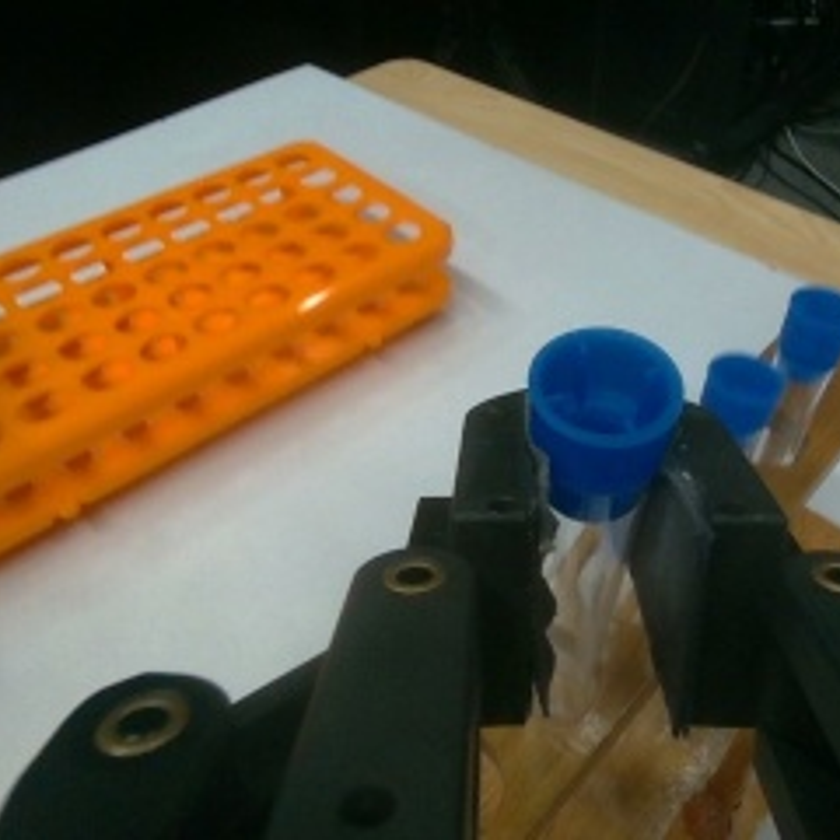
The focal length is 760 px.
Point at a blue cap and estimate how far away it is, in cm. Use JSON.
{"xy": [607, 397], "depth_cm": 8.6}
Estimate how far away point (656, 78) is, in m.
1.493
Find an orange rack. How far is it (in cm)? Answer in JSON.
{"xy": [75, 358], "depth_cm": 29.0}
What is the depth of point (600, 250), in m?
0.410
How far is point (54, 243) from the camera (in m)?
0.331
